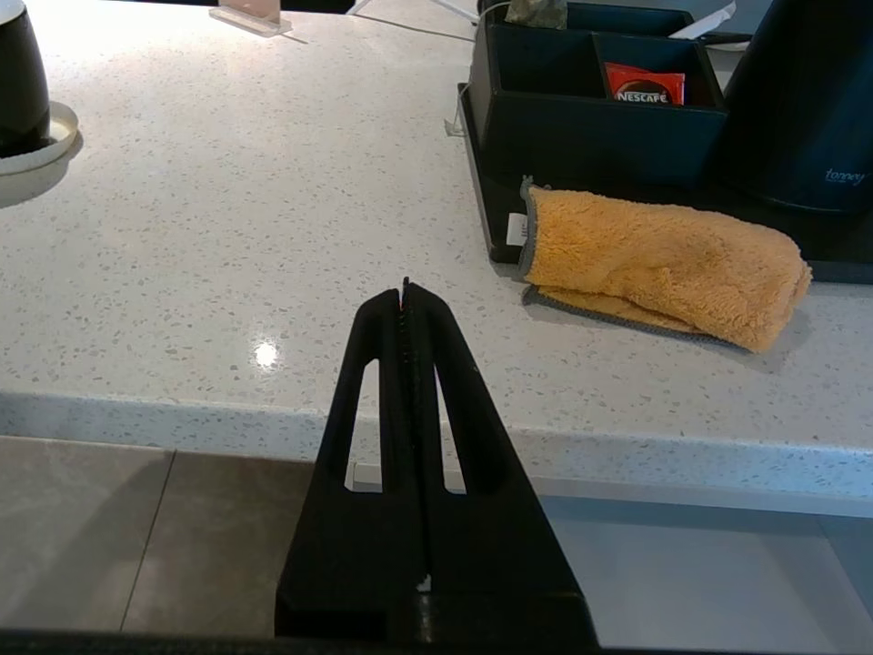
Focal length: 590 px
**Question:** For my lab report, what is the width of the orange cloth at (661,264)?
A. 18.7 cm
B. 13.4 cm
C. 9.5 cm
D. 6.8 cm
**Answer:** D

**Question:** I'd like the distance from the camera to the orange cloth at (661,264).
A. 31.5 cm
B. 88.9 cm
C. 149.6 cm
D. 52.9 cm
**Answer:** A

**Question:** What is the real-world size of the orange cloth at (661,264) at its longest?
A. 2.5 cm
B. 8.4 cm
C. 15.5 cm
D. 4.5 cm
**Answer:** C

